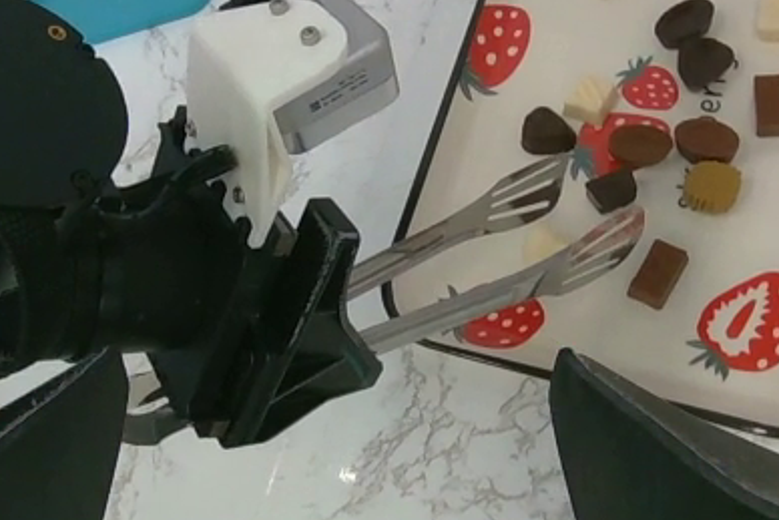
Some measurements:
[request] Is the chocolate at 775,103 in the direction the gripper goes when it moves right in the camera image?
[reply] Yes
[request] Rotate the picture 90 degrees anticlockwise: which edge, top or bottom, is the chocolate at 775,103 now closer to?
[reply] Top
